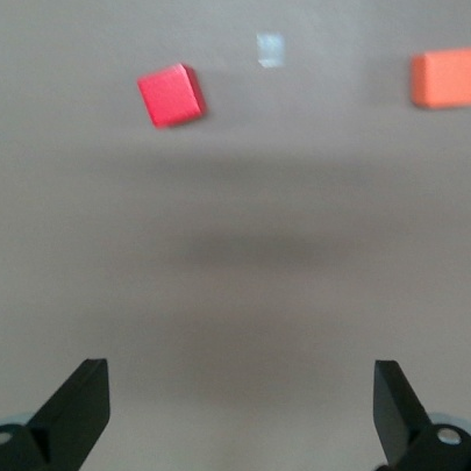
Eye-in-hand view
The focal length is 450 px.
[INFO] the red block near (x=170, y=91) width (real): 56 millimetres.
